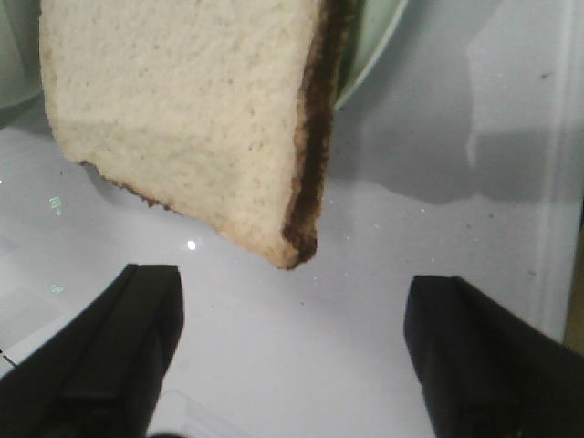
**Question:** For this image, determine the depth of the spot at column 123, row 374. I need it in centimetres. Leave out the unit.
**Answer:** 7.3

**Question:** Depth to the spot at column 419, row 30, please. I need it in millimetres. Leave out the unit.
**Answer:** 133

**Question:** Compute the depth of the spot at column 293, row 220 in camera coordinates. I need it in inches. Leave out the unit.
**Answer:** 5.3

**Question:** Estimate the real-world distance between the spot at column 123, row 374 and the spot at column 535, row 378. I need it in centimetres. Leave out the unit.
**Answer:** 6.6

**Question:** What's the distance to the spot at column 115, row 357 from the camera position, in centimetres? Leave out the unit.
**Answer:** 7.7

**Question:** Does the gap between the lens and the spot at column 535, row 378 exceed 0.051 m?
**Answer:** yes

